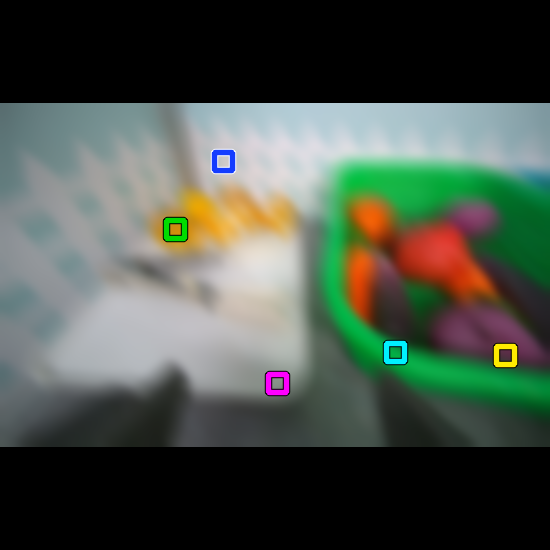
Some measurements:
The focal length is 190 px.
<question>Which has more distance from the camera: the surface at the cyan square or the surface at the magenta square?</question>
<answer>The surface at the magenta square.</answer>
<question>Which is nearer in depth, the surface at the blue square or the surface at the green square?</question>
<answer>Pretty sure it's the surface at the green square.</answer>
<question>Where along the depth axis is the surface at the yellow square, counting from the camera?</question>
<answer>I'd estimate 0.143 metres.</answer>
